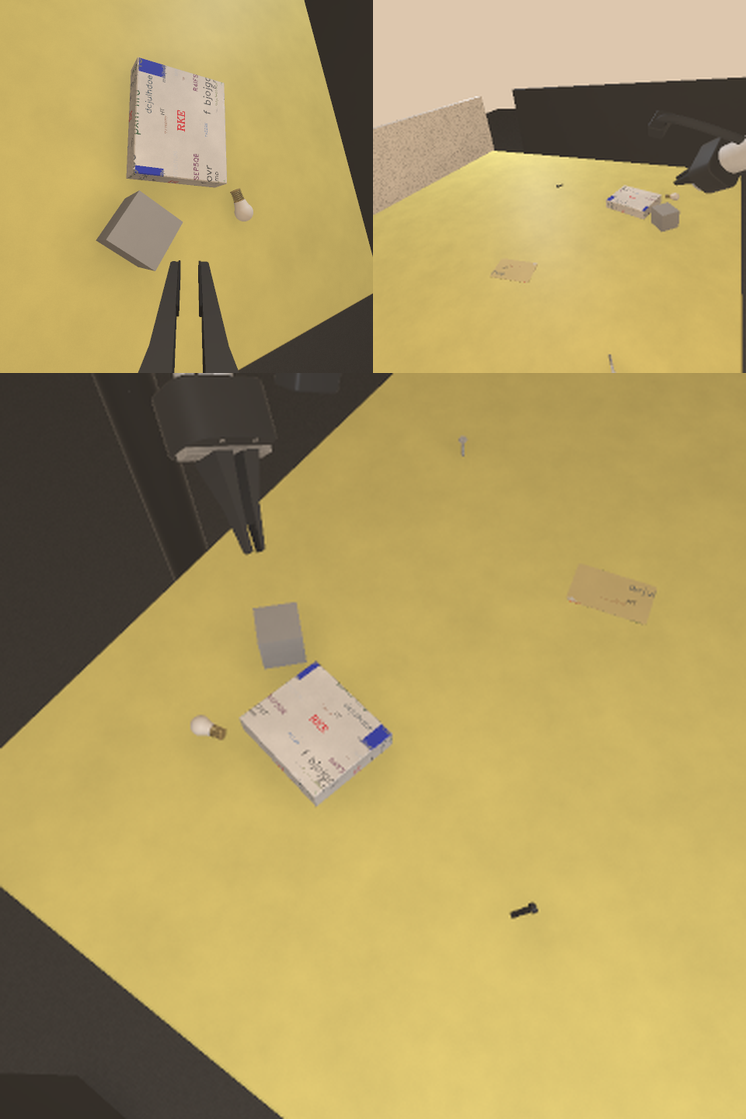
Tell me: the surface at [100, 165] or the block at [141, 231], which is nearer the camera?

the block at [141, 231]

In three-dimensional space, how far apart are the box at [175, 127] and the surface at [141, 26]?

12cm

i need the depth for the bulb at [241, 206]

28cm

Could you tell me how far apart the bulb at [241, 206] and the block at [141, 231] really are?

12cm

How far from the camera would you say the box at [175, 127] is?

26cm

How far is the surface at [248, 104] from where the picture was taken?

34cm

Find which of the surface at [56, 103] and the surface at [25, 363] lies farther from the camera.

the surface at [56, 103]

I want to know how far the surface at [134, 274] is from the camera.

24cm

